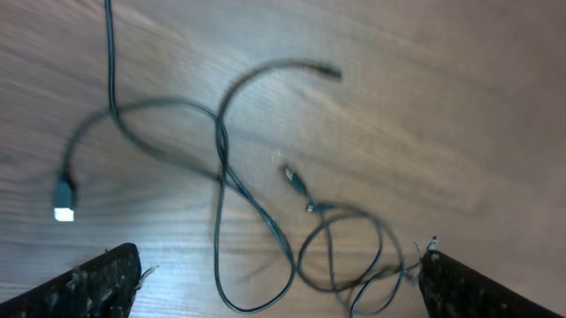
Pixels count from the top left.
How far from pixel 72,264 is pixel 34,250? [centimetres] ~3.5 centimeters
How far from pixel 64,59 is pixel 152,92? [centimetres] ~7.5 centimeters
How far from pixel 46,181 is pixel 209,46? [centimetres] ~20.0 centimeters
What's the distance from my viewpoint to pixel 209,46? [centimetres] ~28.7 centimeters
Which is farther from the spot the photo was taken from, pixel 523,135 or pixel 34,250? pixel 523,135
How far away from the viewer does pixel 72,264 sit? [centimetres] ~28.7 centimeters
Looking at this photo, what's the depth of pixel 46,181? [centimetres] ~26.5 centimeters
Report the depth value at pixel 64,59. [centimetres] ~25.1 centimeters
